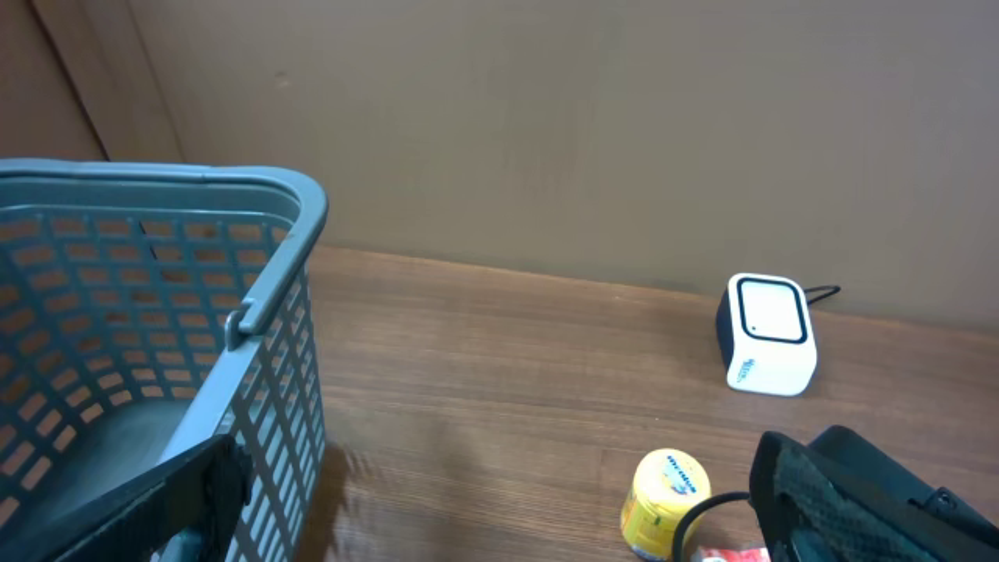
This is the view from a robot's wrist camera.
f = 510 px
| the yellow container @ column 671, row 486 along-axis offset from fingertips (mm) | 207 |
| the yellow container @ column 671, row 486 left-right relation to gripper | right |
| the yellow container @ column 671, row 486 vertical misalignment, end effector frame (mm; count up as positive) | -237 |
